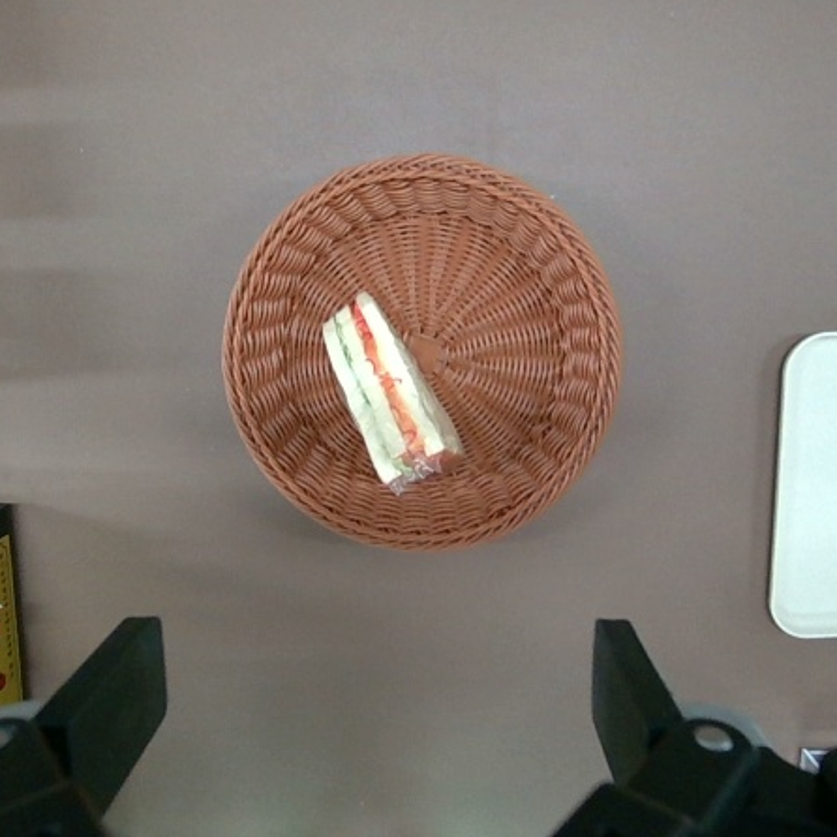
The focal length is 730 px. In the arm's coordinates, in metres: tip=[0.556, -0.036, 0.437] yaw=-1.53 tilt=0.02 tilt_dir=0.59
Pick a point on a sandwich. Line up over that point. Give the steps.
Sandwich: at (391, 396)
Going straight down, the gripper lands at: (422, 397)
Gap right in the image ~ -0.021 m
Gap up in the image ~ 0.001 m
Image right, in the arm's axes = (cos(yaw), sin(yaw)) = (cos(-1.53), sin(-1.53)) = (0.041, -0.999)
Image up, in the arm's axes = (-sin(yaw), cos(yaw)) = (0.999, 0.041)
Move = gap right * image right + gap up * image up = -0.021 * (0.041, -0.999) + 0.001 * (0.999, 0.041) = (0.000, 0.021) m
Goal = tip + move = (0.556, -0.036) + (0.000, 0.021) = (0.556, -0.015) m
Distance to move = sqrt(0.000**2 + 0.021**2) = 0.021 m
Lined up before the move (within 0.02 m)? 0.021 >= 0.02, so no
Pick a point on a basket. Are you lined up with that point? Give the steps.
Basket: at (526, 295)
Going straight down, the gripper lands at: (422, 397)
Gap right in the image ~ 0.080 m
Gap up in the image ~ 0.067 m
Image right, in the arm's axes = (cos(yaw), sin(yaw)) = (cos(-1.53), sin(-1.53)) = (0.041, -0.999)
Image up, in the arm's axes = (-sin(yaw), cos(yaw)) = (0.999, 0.041)
Move = gap right * image right + gap up * image up = 0.080 * (0.041, -0.999) + 0.067 * (0.999, 0.041) = (0.070, -0.077) m
Goal = tip + move = (0.556, -0.036) + (0.070, -0.077) = (0.626, -0.113) m
Distance to move = sqrt(0.070**2 + (-0.077)**2) = 0.104 m
Lined up (within 0.02 m)? 0.104 >= 0.02, so no
